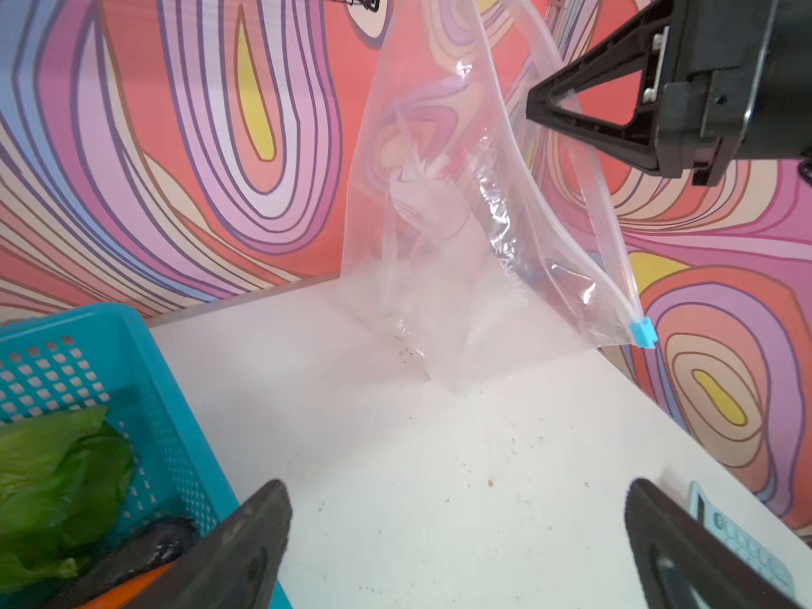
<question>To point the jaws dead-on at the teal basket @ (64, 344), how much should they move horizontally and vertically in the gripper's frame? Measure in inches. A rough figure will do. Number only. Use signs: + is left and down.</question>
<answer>(14, 3)</answer>
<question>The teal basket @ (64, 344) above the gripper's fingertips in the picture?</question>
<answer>yes</answer>
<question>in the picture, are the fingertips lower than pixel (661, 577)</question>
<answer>no</answer>
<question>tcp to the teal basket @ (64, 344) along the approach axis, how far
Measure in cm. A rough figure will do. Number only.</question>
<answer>21</answer>
